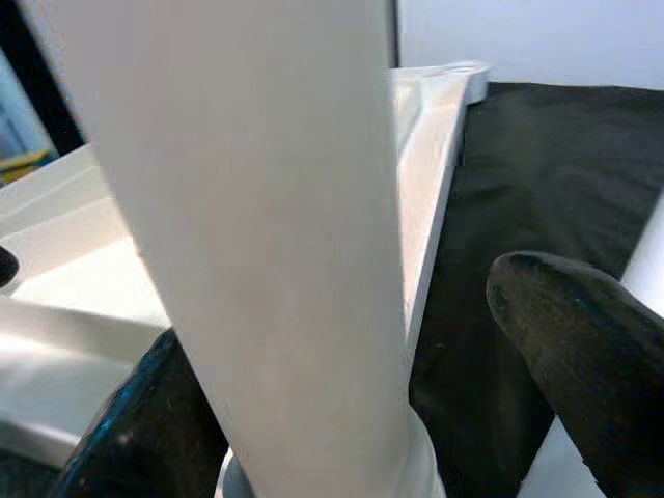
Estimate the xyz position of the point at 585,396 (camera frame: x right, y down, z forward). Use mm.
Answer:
(42, 25, 68)

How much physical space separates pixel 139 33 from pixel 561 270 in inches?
2.98

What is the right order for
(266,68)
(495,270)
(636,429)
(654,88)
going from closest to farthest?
1. (266,68)
2. (636,429)
3. (495,270)
4. (654,88)

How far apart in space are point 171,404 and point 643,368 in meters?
0.070

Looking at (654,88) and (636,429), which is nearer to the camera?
(636,429)

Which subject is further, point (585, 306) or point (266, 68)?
point (585, 306)

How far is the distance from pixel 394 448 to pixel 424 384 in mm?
135

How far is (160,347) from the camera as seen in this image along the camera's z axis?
0.230ft

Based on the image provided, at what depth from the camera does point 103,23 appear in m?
0.040

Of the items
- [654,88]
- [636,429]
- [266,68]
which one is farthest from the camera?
[654,88]

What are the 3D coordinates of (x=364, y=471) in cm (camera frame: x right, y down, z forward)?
(0.5, 3.7, 6.9)

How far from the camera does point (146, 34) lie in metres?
0.039

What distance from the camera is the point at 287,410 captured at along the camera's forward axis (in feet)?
0.197

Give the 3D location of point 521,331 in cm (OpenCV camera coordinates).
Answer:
(3.9, 1.8, 8.6)

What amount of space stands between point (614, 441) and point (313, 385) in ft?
0.156

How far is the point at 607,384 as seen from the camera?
0.064 metres

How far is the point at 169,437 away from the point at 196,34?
0.177 ft

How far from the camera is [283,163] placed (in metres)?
0.045

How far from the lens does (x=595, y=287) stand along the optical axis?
72mm

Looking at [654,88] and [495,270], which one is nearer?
[495,270]

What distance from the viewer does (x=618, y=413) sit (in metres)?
0.063

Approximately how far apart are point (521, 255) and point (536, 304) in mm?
14

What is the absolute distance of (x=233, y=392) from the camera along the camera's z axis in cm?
6.1
